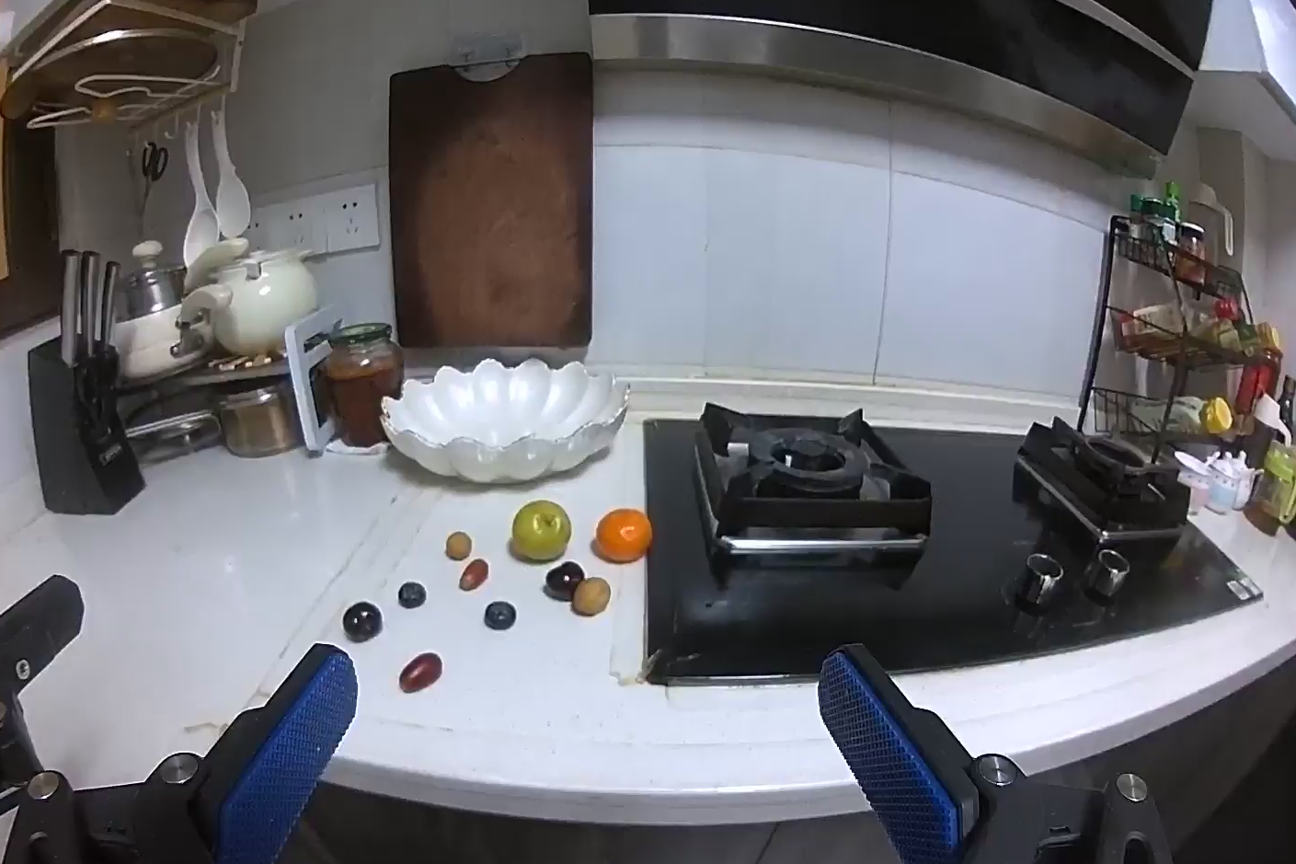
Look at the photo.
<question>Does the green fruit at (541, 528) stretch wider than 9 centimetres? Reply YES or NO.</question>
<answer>NO</answer>
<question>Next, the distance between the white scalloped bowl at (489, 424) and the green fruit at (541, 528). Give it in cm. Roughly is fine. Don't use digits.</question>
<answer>thirty centimetres</answer>
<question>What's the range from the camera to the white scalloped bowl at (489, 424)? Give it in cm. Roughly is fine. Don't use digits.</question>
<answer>seventy-one centimetres</answer>
